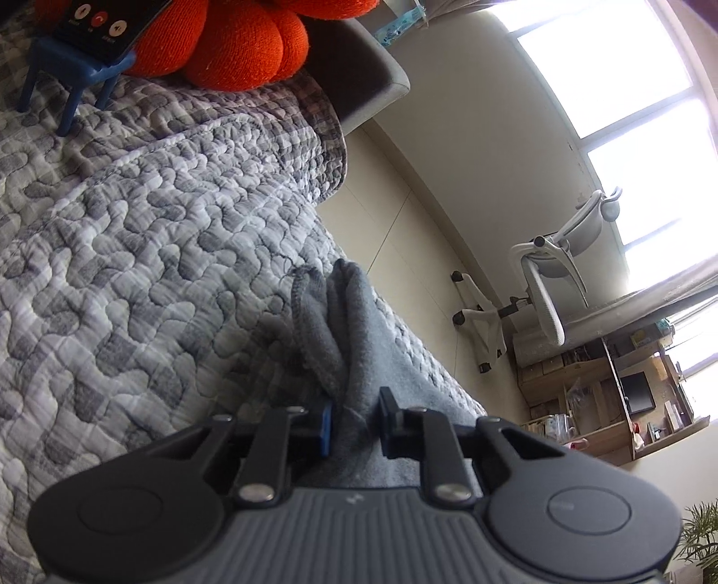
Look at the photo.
<question>Depth of the grey quilted cover at (133,269) from the viewer in cm? Answer in a sentence.</question>
<answer>The z-distance from the camera to the grey quilted cover at (133,269) is 14.9 cm.</answer>
<question>Distance of pixel (499,290) from the lens in cm? Tell me briefly.</question>
<answer>The camera's distance to pixel (499,290) comes out to 211.8 cm.</answer>
<question>i need the depth for pixel (583,408)
Report lengths in cm. Tell me briefly.</question>
<answer>From the lens, pixel (583,408) is about 182.1 cm away.</answer>
<question>Please determine how far apart pixel (344,222) and the grey quilted cover at (133,269) are. Report lengths in cm. Answer in a sentence.</question>
<answer>distance from pixel (344,222) to the grey quilted cover at (133,269) is roughly 105.5 cm</answer>
<question>Find the distance between pixel (305,119) and the camera. Report lengths in cm. Tell me briefly.</question>
<answer>The camera's distance to pixel (305,119) comes out to 41.4 cm.</answer>
<question>How far off is pixel (583,408) from pixel (429,472) in cm? Tell me briefly.</question>
<answer>As the crow flies, pixel (429,472) to pixel (583,408) is 240.8 cm.</answer>
<question>How far away does pixel (429,472) sit from the point where this was shot in cm? Answer in a sentence.</question>
<answer>In this image, the depth of pixel (429,472) is roughly 6.7 cm.</answer>
<question>how far away is pixel (343,72) from the camera in this shot
Report lengths in cm. Answer in a sentence.</question>
<answer>From the viewpoint of this photo, pixel (343,72) is 38.7 cm away.</answer>
